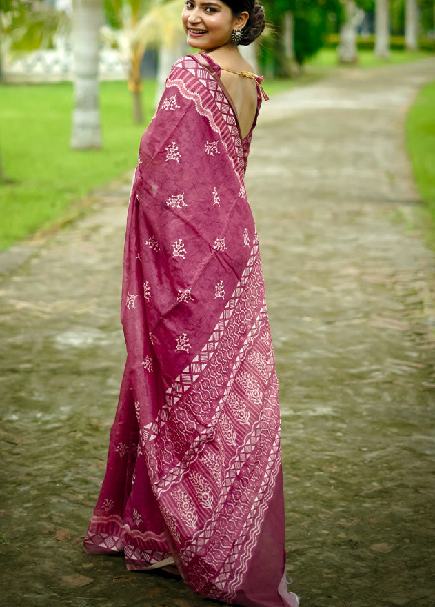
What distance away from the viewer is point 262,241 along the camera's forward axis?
7890 millimetres

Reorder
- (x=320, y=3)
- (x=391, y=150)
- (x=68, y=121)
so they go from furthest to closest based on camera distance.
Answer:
(x=320, y=3) → (x=68, y=121) → (x=391, y=150)

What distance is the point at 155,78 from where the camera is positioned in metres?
31.2

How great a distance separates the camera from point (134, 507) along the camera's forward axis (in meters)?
2.79

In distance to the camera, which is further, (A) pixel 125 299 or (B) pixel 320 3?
(B) pixel 320 3

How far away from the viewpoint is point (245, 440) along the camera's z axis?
2.67 metres

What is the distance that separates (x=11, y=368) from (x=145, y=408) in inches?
92.4

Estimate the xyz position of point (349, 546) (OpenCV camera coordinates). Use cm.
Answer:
(48, 89, 305)

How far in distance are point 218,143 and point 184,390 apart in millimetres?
771

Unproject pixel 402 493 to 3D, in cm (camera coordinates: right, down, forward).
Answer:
(76, 78, 342)

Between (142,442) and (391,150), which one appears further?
(391,150)

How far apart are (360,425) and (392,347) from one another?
1.19 m

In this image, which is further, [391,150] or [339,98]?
[339,98]

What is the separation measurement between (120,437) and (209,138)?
1.05 m

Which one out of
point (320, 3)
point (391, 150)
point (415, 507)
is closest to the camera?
point (415, 507)

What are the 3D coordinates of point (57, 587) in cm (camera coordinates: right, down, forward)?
(-53, 94, 275)

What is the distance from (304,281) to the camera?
6.65 metres

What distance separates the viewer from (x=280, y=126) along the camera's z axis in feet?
56.9

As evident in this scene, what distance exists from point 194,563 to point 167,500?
0.22 m

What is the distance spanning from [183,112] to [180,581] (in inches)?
60.5

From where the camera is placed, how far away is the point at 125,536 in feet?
9.35

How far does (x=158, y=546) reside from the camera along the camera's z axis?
9.11 ft

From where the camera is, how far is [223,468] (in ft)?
8.60
